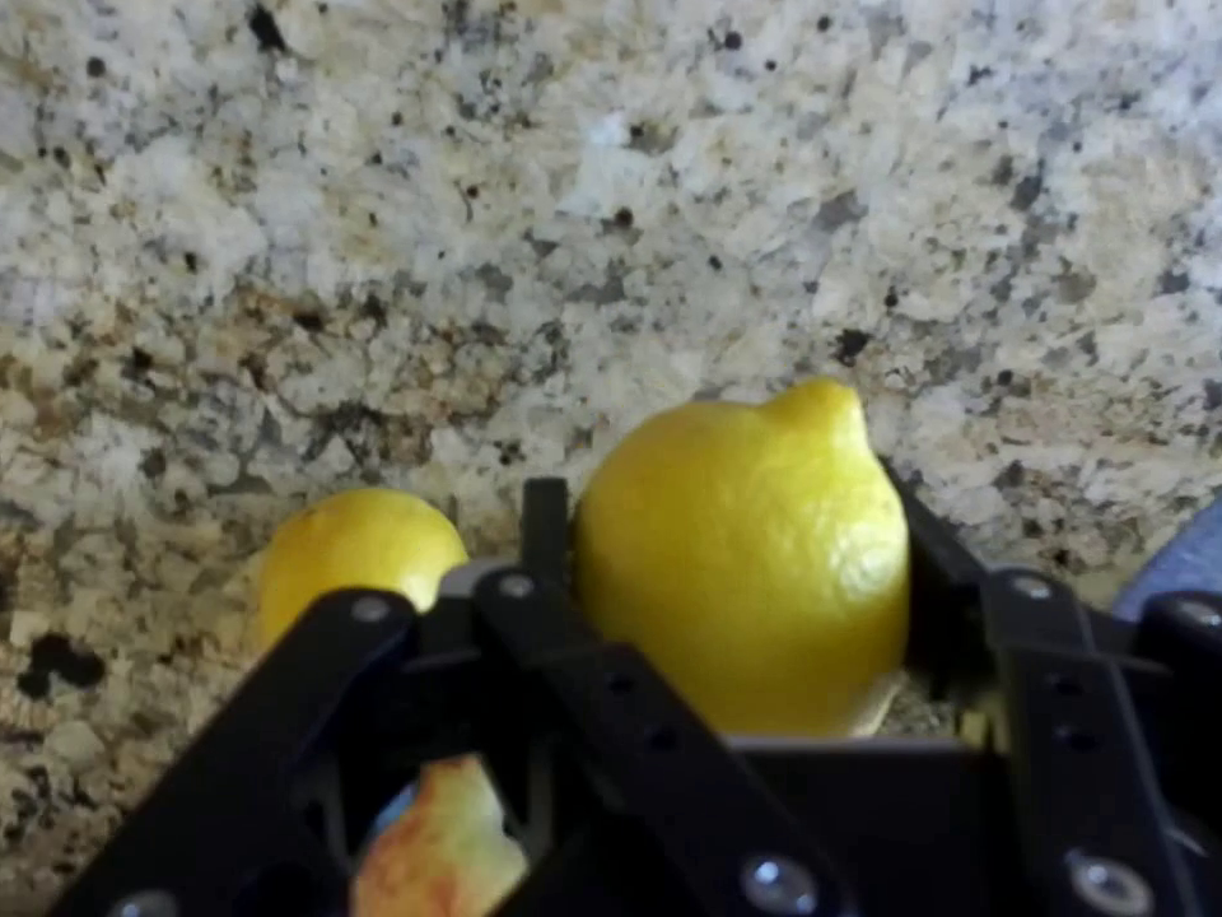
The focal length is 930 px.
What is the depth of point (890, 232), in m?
0.245
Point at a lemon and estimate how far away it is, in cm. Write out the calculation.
Location: (369, 539)
Edge pixels: (260, 581), (457, 533)
Apparent size = √((457 - 260)² + (581 - 533)²) = 203 px
Real size ≈ 5.1 cm
Depth = focal length × real size / apparent size = 930 × 5.1 / 203 = 23.4 cm
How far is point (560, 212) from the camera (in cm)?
23.9
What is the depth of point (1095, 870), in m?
0.071
